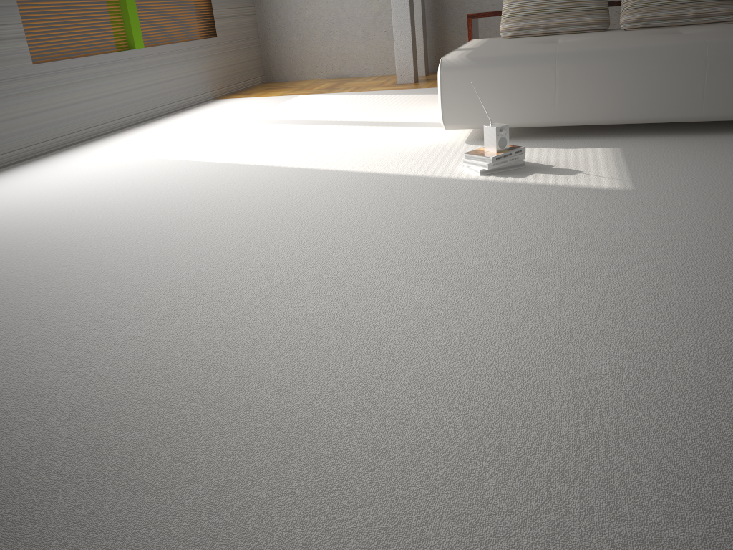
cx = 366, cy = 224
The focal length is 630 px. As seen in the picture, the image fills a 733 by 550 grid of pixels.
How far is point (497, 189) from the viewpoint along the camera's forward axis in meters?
2.95

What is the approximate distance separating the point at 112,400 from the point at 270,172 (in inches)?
87.8

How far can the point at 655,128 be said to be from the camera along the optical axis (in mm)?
3830

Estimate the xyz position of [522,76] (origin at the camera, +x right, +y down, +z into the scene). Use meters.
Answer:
(0.91, -0.86, 3.68)

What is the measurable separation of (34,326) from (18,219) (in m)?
1.44

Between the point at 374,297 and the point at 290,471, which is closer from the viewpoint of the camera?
the point at 290,471

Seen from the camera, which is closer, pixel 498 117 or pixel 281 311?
pixel 281 311

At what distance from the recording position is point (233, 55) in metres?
7.63

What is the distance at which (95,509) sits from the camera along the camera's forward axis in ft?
4.00

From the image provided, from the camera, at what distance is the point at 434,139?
4.12 m

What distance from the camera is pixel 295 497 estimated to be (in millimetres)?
1202

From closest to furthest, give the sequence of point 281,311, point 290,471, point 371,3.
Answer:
point 290,471, point 281,311, point 371,3

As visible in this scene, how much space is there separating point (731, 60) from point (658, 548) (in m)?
3.08

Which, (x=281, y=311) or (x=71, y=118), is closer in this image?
(x=281, y=311)

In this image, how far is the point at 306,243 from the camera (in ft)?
8.19

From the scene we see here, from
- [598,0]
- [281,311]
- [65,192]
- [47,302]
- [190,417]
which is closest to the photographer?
[190,417]

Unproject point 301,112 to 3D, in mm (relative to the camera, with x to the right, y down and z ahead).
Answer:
(-586, -1015, 5725)

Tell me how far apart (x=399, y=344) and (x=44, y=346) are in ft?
3.47

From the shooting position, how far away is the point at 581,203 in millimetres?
2658

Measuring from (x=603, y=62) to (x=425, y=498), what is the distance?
3008 millimetres

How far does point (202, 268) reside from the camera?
92.6 inches

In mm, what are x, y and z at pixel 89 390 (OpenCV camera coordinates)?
(-710, 427, 1624)

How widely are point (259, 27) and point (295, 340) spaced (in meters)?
7.16
